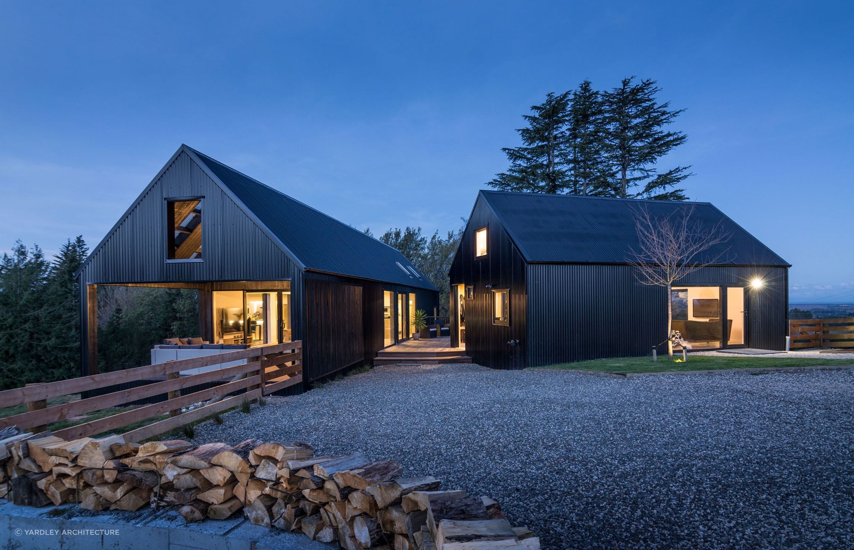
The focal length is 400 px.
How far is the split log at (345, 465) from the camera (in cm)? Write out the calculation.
Edge pixels: (314, 474), (368, 458)
Physical size ~ 39.2 cm
Size in the image = sqrt((368 - 314)**2 + (474 - 458)**2) = 56 px
Depth = focal length * physical size / size in the image = 400 * 39.2 / 56 = 280.0 cm
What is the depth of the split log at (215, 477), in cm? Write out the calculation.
Edge pixels: (201, 473), (235, 477)
Physical size ~ 25.8 cm
Size in the image = sqrt((235 - 201)**2 + (477 - 473)**2) = 34 px
Depth = focal length * physical size / size in the image = 400 * 25.8 / 34 = 303.5 cm
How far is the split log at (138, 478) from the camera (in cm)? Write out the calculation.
Edge pixels: (116, 478), (159, 480)
Physical size ~ 34.6 cm
Size in the image = sqrt((159 - 116)**2 + (480 - 478)**2) = 43 px
Depth = focal length * physical size / size in the image = 400 * 34.6 / 43 = 321.9 cm
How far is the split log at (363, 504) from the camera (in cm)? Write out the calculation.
Edge pixels: (348, 500), (378, 508)
Physical size ~ 19.6 cm
Size in the image = sqrt((378 - 348)**2 + (508 - 500)**2) = 31 px
Depth = focal length * physical size / size in the image = 400 * 19.6 / 31 = 252.9 cm
